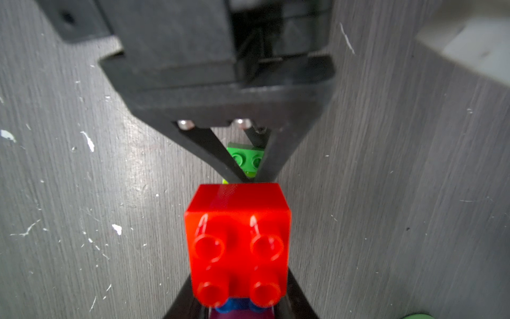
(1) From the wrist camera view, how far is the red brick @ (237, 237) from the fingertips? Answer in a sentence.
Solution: The Euclidean distance from the gripper fingertips to the red brick @ (237, 237) is 2 in.
